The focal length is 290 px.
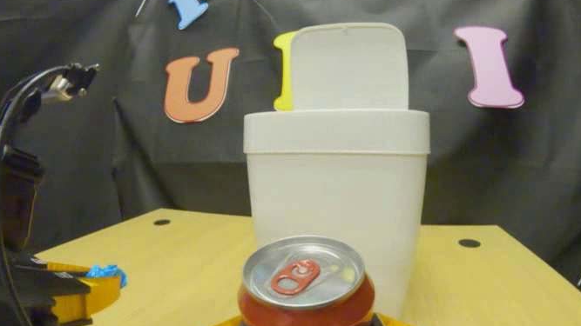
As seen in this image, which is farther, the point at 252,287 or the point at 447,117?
the point at 447,117

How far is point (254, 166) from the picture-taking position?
11.56 inches

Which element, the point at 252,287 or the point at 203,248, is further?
the point at 203,248

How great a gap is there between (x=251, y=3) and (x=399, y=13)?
0.527 metres

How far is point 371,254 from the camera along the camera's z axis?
264mm

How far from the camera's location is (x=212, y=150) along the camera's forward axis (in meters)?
0.901

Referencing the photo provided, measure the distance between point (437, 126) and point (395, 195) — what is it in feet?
1.734

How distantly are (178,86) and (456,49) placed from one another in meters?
0.937

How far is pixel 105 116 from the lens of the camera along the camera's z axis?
95.9cm

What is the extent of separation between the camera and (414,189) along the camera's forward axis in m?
0.249

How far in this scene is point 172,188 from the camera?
97.3cm

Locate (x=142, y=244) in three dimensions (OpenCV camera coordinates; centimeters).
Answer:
(-37.7, 21.6, 59.9)

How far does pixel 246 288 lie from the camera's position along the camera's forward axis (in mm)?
106

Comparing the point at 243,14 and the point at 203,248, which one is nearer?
the point at 203,248

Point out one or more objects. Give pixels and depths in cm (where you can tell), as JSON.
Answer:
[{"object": "red pop can", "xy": [306, 319], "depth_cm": 9.2}, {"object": "bin", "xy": [337, 197], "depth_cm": 26.6}, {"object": "paper", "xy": [106, 272]}]

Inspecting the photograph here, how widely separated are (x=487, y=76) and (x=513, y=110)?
12.9 cm

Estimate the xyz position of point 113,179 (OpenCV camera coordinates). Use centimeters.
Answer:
(-75.7, 5.1, 101.5)

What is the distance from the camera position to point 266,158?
284 millimetres
